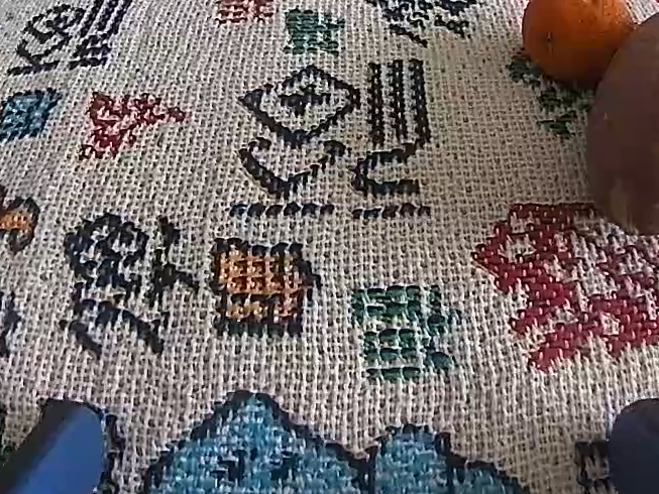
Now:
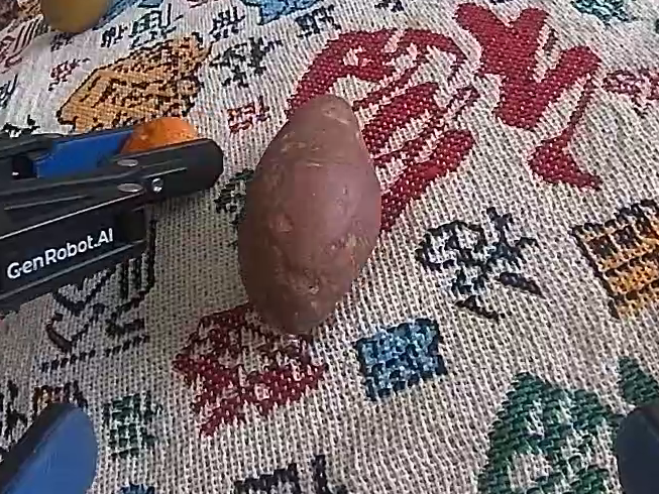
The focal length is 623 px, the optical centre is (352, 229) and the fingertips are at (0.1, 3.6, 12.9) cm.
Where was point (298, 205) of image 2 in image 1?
out of view
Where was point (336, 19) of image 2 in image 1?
out of view
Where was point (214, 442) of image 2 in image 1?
[550, 380]
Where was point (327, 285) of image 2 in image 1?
out of view
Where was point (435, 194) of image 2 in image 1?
out of view
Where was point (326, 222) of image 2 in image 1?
out of view
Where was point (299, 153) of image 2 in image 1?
out of view
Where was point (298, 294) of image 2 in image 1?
out of view
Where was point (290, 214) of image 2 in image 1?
out of view
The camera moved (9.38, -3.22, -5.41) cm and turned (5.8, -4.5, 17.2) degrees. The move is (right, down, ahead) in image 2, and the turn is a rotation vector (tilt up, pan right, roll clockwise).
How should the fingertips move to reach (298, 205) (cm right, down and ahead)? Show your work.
Same point in image 1: out of view, so can't triangulate
Estimated depth: about 16.5 cm
Right of the camera = (x - centre x) * depth / focal length = (298 - 352) * 16.5 / 623 = -1.4 cm
Down from the camera = (y - centre y) * depth / focal length = (205 - 229) * 16.5 / 623 = -0.6 cm
Offset = (right, down, depth) - fingertips = (-1.4, -0.6, 16.5) - (0.1, 3.6, 12.9) = (-1.5, -4.2, 3.6) cm
If I closed now, would that point be between the fingertips? no
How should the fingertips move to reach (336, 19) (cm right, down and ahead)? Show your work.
Same point in image 1: out of view, so can't triangulate
Estimated depth: about 27.4 cm
Right of the camera: about -0.7 cm
Down from the camera: about -9.6 cm
Offset = (right, down, depth) - fingertips = (-0.7, -9.6, 27.4) - (0.1, 3.6, 12.9) = (-0.8, -13.2, 14.5) cm
If I closed now, would that point be between the fingertips? no
